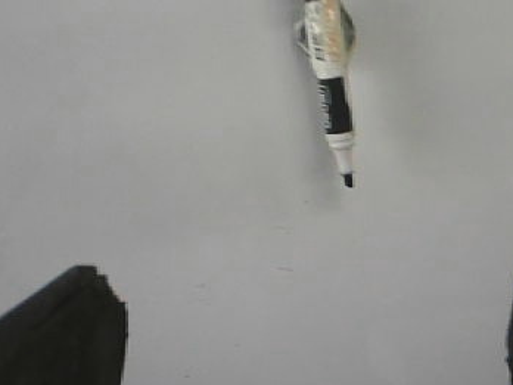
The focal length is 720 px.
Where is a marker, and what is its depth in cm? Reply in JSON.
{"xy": [327, 27], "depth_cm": 34.5}
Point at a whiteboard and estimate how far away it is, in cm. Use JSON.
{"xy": [78, 84], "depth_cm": 37.0}
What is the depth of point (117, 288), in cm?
39.7
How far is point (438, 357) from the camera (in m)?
0.415
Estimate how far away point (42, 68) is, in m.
0.367
